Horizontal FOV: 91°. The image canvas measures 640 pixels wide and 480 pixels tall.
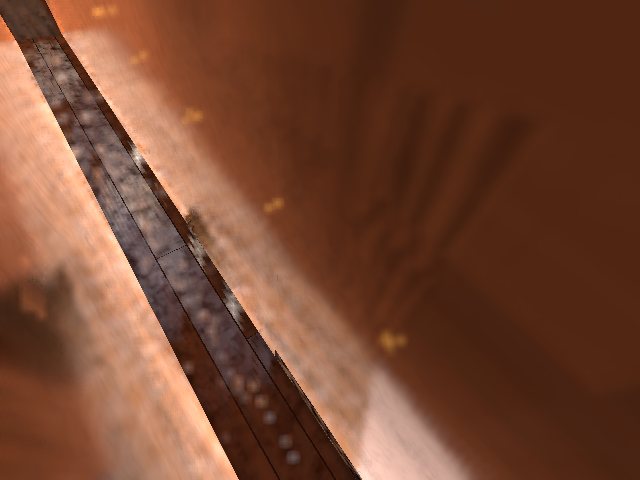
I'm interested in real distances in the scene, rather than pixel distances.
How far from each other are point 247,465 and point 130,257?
2.464 ft

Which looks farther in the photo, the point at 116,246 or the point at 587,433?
the point at 116,246

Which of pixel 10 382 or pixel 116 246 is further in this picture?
pixel 116 246

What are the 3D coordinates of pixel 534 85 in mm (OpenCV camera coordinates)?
(84, -60, 123)

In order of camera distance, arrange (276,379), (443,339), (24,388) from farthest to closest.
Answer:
1. (276,379)
2. (443,339)
3. (24,388)

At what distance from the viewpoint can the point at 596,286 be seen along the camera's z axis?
13.8 cm

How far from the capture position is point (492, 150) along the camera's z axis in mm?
147

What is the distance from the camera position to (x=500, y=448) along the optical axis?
24.8cm

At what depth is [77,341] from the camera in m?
0.267

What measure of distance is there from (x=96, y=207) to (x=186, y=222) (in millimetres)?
281

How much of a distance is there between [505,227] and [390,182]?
7.7cm

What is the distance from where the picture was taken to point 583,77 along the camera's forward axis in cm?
11.0

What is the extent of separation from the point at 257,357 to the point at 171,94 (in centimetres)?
72.3

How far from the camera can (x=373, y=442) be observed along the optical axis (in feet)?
1.715

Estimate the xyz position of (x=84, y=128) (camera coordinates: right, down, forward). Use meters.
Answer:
(-1.076, -0.509, 1.441)

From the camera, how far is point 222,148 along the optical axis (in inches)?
18.12

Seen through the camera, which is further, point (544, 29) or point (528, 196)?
point (528, 196)

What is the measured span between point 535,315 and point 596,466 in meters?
0.101

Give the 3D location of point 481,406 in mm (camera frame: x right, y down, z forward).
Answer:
(124, 128, 243)

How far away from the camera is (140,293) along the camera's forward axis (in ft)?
2.995

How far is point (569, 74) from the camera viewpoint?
11.3 cm

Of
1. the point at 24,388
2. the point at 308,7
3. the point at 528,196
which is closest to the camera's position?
the point at 528,196

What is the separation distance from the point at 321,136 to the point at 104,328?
332 mm
